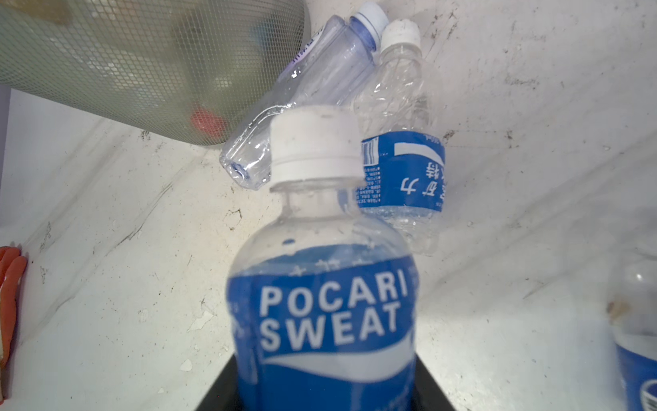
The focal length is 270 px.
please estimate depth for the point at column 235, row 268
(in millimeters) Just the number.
72

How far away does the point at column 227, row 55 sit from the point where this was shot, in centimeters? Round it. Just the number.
21

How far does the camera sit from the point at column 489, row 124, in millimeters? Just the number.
213

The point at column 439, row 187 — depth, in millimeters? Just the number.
177

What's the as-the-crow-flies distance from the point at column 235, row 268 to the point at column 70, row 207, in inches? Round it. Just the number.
20

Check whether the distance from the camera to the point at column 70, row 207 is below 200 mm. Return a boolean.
False

